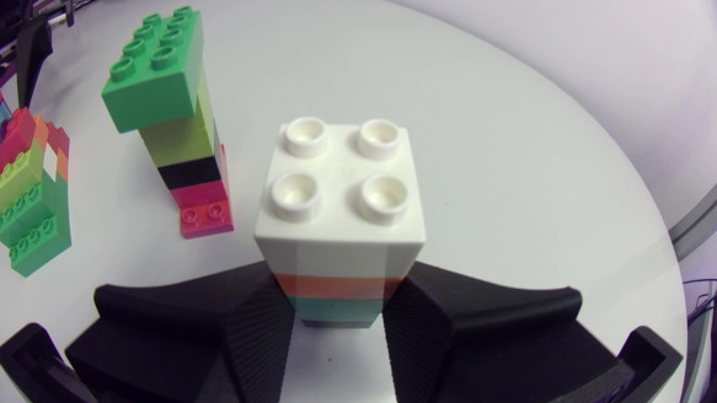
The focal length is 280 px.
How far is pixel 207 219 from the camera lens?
14.0 centimetres

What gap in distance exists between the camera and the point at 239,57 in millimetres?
251

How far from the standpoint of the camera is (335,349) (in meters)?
0.127

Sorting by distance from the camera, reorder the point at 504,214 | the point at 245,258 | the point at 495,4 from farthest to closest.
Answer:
the point at 495,4
the point at 504,214
the point at 245,258

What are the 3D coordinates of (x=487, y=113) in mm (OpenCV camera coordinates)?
(142, -93, 272)

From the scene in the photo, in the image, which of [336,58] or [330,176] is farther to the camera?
[336,58]

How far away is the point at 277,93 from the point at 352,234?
8.09 inches

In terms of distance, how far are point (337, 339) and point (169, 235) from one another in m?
0.114

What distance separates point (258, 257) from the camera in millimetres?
146

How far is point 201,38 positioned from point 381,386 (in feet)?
0.620

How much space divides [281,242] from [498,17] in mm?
570

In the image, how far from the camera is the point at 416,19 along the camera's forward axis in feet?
1.348

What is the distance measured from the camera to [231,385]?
0.040m

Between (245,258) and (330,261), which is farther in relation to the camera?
(245,258)

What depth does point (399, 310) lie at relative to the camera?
3.18 inches

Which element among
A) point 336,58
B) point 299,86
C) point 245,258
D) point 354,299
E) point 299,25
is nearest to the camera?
point 354,299

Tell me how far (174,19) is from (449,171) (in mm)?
205

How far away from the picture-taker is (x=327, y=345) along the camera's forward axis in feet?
0.419

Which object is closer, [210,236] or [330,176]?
[330,176]

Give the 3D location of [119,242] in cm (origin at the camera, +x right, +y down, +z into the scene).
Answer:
(-14.8, 2.9, 12.6)

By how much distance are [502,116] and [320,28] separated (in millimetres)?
254

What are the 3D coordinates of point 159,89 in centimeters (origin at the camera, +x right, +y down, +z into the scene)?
(-6.1, -3.4, 6.5)

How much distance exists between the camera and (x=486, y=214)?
0.194 meters
